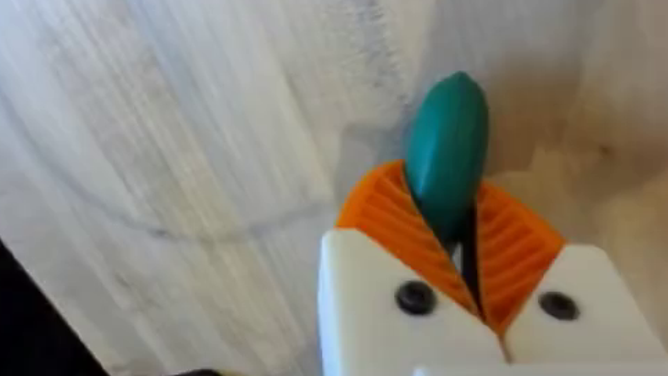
**How far off is the point at [246, 141] from the point at [620, 261]? (Unit: mm) Leave out the unit.**
168

**Give the depth of the point at [80, 136] relative to the camera. (Unit: mm) Leave out the unit.**
228

**which one closer to camera, the point at [246, 141] or the point at [154, 293]?**
point at [246, 141]

**The point at [620, 261] — depth? (Unit: mm) Leave out the unit.**
219

**Estimate how far from the lens the point at [205, 163] is. (Unit: mm) Leave out the unit.**
230

**What's the z-distance of the point at [661, 329] from the camera? (Unit: mm) Leave out the unit.**
229

